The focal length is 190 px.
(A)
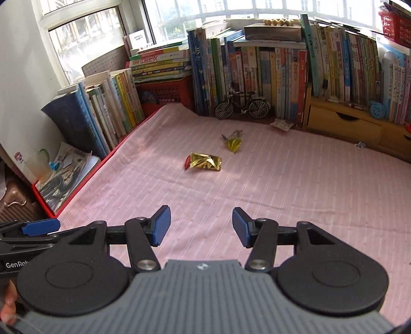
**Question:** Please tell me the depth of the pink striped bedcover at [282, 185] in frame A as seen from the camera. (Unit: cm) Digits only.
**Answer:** 38.1

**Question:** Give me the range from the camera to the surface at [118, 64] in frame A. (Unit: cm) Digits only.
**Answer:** 71.6

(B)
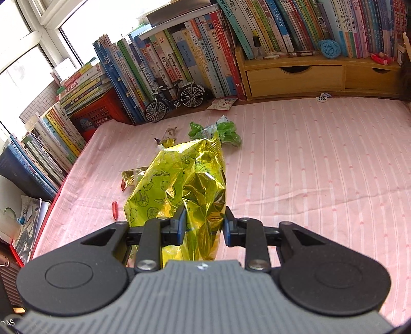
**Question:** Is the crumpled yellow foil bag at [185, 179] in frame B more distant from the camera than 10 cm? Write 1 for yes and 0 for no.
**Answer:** 1

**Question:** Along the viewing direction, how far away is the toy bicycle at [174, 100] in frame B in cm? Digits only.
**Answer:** 50.4

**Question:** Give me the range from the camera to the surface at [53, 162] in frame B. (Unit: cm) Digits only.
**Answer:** 46.6

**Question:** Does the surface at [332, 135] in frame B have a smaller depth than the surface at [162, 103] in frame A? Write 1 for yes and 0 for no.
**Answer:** 1

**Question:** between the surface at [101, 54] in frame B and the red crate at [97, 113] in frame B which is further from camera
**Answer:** red crate at [97, 113] in frame B

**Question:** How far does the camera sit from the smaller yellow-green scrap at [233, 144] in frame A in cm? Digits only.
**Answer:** 47.6

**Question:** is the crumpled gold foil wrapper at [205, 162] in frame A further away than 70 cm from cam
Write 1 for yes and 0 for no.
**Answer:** 0

